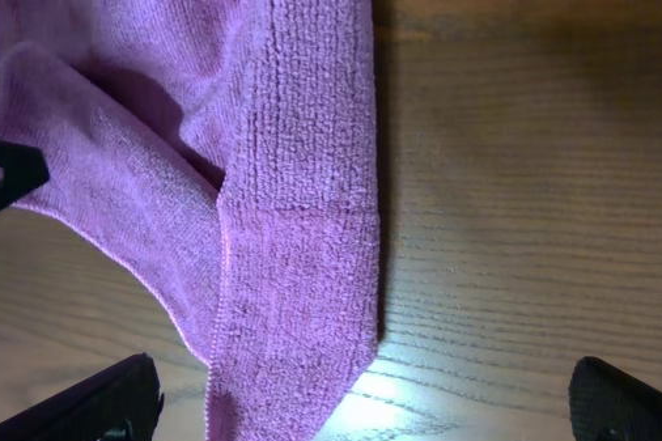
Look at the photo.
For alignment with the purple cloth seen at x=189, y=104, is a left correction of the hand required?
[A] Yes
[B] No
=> [A]
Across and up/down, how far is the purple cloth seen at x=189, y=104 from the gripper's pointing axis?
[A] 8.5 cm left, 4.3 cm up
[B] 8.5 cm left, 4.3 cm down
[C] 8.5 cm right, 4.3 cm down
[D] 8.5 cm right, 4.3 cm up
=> [A]
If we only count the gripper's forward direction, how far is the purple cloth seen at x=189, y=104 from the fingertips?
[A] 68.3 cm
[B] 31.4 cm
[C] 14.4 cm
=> [C]
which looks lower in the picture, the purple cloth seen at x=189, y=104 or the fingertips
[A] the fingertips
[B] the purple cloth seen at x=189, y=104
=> [A]
